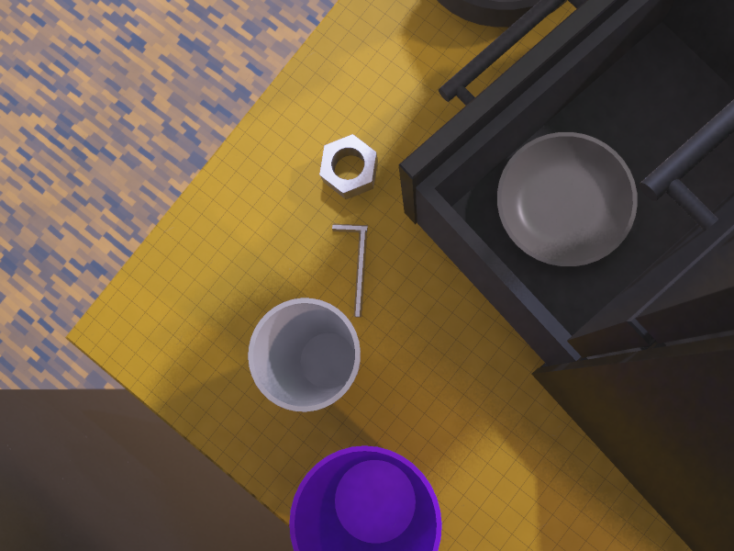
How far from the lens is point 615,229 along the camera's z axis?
0.53 metres

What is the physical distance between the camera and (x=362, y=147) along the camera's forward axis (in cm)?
55.6

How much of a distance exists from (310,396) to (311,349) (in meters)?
0.07

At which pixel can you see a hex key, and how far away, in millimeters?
[360,261], 559 millimeters

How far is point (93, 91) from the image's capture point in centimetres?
133.8

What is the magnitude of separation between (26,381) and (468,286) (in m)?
0.98

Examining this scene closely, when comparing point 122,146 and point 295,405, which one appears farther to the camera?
point 122,146

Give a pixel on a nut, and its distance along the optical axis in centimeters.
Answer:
(349,150), 56.3 centimeters

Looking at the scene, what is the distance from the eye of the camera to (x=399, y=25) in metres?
0.59

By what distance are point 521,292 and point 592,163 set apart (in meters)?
0.15

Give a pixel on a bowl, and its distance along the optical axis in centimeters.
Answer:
(567,199), 54.5 centimeters

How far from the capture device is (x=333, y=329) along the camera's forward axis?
532 mm

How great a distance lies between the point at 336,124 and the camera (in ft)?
1.91

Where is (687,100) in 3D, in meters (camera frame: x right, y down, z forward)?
(0.232, -0.127, 0.553)

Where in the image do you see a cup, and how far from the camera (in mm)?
(304, 354), 553 mm

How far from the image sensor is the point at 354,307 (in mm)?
557

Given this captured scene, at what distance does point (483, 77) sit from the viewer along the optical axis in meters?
0.58

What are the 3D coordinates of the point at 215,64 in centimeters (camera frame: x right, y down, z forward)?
(-26.4, -36.7, 132.8)

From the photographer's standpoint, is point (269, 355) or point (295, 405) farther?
point (269, 355)

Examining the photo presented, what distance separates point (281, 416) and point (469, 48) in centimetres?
31.0

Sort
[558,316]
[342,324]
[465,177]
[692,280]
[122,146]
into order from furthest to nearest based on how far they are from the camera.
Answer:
[122,146]
[558,316]
[465,177]
[342,324]
[692,280]
